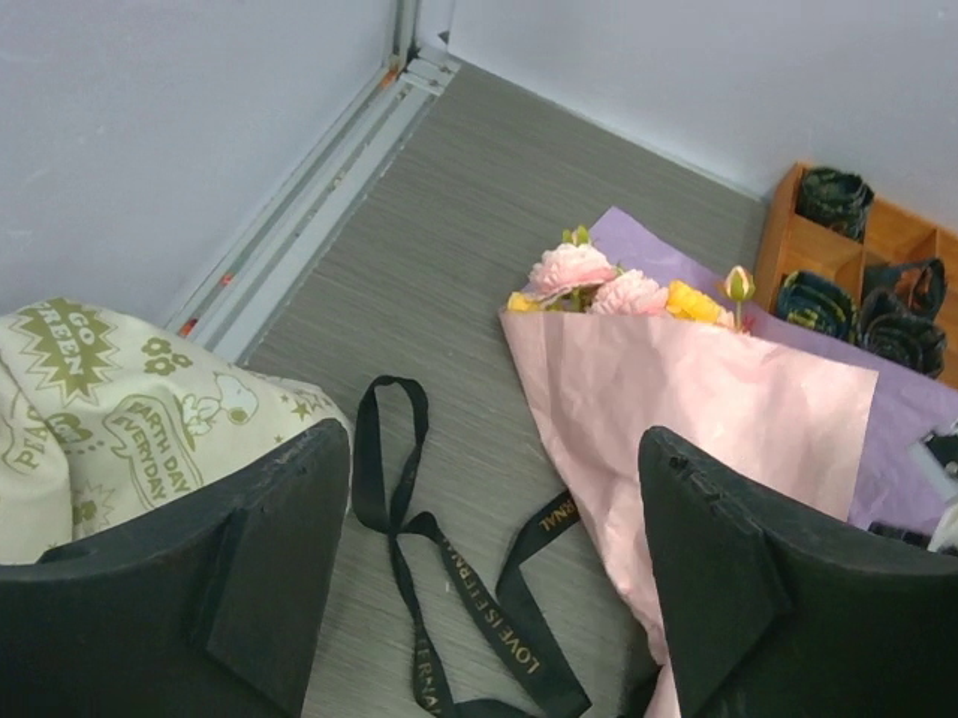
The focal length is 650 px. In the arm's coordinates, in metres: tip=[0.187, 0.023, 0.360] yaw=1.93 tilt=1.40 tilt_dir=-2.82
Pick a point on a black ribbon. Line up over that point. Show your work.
Black ribbon: at (508, 617)
Spot straight below the gripper: (381, 637)
Offset right in the picture ≈ 0.089 m
Offset up in the picture ≈ 0.016 m
Picture right, in the arm's axes = (cos(yaw), sin(yaw)) = (cos(1.93), sin(1.93)) = (-0.352, 0.936)
Picture up, in the arm's axes = (-sin(yaw), cos(yaw)) = (-0.936, -0.352)
Move = offset right · picture right + offset up · picture up = 0.089 · (-0.352, 0.936) + 0.016 · (-0.936, -0.352) = (-0.046, 0.078) m
Goal = tip + move = (0.187, 0.023) + (-0.046, 0.078) = (0.141, 0.101) m
Distance to move = √((-0.046)² + 0.078²) = 0.091 m
Lined up to begin with (within 0.02 m)? 0.091 ≥ 0.02, so no
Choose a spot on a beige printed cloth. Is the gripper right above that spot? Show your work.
Beige printed cloth: at (89, 418)
Spot straight below the gripper: (381, 637)
Offset right in the picture ≈ -0.174 m
Offset up in the picture ≈ 0.090 m
Picture right, in the arm's axes = (cos(yaw), sin(yaw)) = (cos(1.93), sin(1.93)) = (-0.352, 0.936)
Picture up, in the arm's axes = (-sin(yaw), cos(yaw)) = (-0.936, -0.352)
Move = offset right · picture right + offset up · picture up = -0.174 · (-0.352, 0.936) + 0.090 · (-0.936, -0.352) = (-0.023, -0.195) m
Goal = tip + move = (0.187, 0.023) + (-0.023, -0.195) = (0.164, -0.172) m
Distance to move = √((-0.023)² + (-0.195)²) = 0.196 m
Lined up (within 0.02 m)? 0.196 ≥ 0.02, so no
